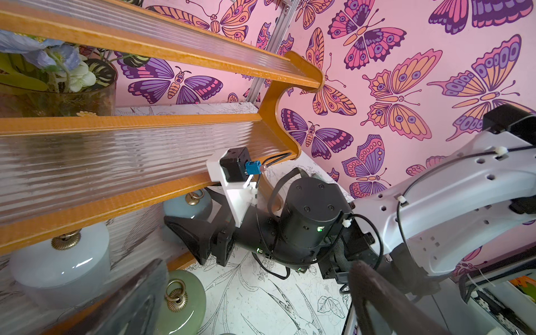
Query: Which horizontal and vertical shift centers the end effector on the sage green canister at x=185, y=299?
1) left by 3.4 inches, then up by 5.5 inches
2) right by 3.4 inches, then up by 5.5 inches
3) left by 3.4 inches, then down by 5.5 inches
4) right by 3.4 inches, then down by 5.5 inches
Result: 3
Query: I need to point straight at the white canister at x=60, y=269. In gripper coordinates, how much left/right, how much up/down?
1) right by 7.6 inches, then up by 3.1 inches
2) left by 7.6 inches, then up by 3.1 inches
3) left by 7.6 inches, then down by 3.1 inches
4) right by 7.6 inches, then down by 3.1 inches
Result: 3
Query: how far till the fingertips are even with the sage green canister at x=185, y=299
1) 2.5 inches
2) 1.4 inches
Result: 1
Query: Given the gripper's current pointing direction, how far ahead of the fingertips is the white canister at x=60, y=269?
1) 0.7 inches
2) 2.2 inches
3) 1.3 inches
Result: 2
